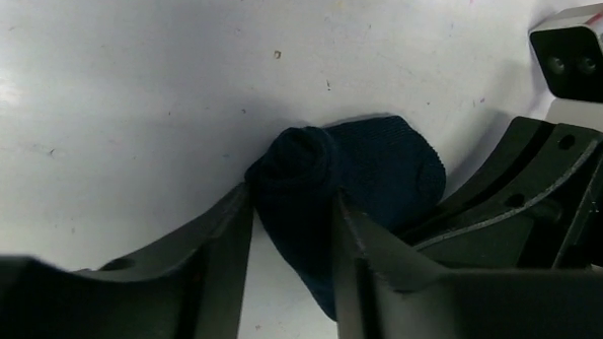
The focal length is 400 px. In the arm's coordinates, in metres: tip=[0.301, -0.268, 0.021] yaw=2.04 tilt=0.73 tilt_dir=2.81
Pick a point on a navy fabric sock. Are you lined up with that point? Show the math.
Navy fabric sock: at (376, 158)
Where the gripper would land if it went straight down: (290, 192)
Error right in the picture ≈ 0.042 m
Error up in the picture ≈ 0.003 m
Picture right, in the arm's axes = (cos(yaw), sin(yaw)) = (cos(2.04), sin(2.04)) = (-0.452, 0.892)
Picture up, in the arm's axes = (-sin(yaw), cos(yaw)) = (-0.892, -0.452)
Move = error right · picture right + error up · picture up = 0.042 · (-0.452, 0.892) + 0.003 · (-0.892, -0.452) = (-0.022, 0.036) m
Target = tip + move = (0.301, -0.268) + (-0.022, 0.036) = (0.279, -0.232) m
Distance to move = √((-0.022)² + 0.036²) = 0.042 m
Lined up (within 0.02 m)? 0.042 ≥ 0.02, so no
